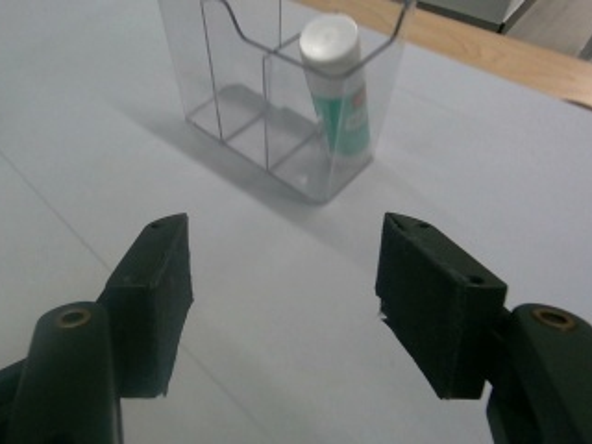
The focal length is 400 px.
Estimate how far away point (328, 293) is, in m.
0.204
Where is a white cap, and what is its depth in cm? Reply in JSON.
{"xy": [330, 47], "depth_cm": 17.2}
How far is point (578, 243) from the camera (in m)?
0.213
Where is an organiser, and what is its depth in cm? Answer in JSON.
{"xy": [250, 87], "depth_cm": 21.3}
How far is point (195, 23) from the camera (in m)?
0.213
